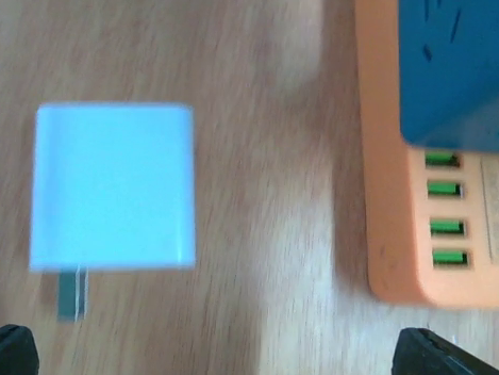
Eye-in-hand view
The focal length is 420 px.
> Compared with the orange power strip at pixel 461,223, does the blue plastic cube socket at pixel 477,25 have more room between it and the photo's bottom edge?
Yes.
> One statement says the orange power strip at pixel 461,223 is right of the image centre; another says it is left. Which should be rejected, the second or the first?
The second.
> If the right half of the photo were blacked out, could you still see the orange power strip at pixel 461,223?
No.
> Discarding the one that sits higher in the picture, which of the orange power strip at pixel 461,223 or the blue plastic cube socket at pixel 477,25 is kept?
The orange power strip.
